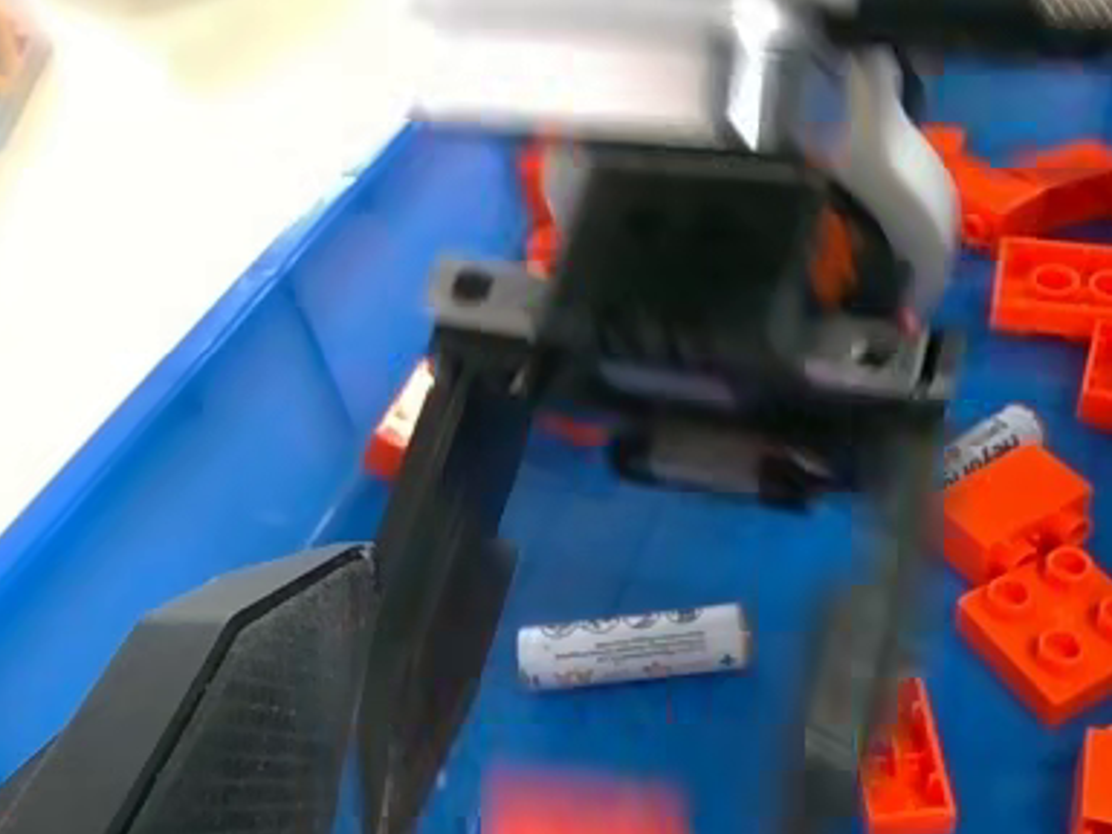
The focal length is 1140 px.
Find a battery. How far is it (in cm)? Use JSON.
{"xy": [687, 638], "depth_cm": 22.8}
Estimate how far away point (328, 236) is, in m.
0.267
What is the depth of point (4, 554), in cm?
19.5
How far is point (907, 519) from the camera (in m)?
0.158
